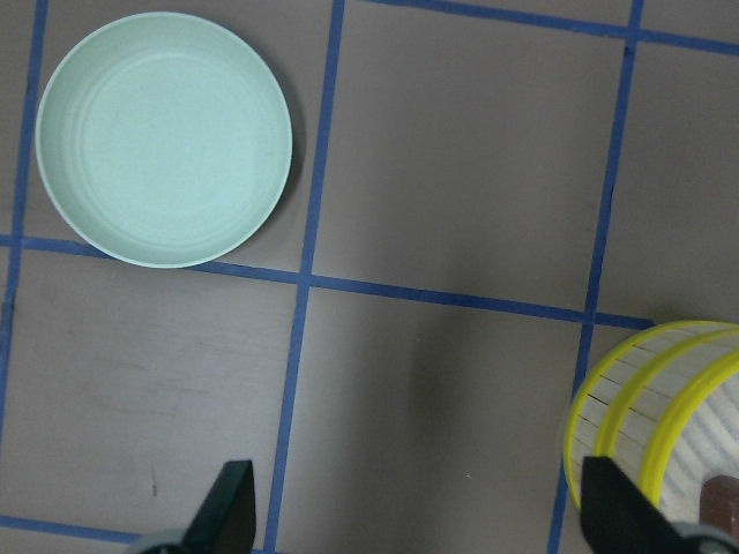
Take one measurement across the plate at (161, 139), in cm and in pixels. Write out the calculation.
True size ≈ 20.1 cm
Edges: (35, 140), (292, 140)
Apparent size = 292 - 35 = 257 px
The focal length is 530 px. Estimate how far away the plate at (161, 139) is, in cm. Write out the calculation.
Depth = focal length · true size / apparent size = 530 · 20.1 / 257 = 41.5 cm
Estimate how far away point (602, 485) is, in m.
0.134
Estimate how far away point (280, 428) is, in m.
0.454
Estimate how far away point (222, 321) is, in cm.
45.0
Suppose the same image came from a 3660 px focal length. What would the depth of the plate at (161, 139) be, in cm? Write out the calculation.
Depth = focal length · true size / apparent size = 3660 · 20.1 / 257 = 286.2 cm
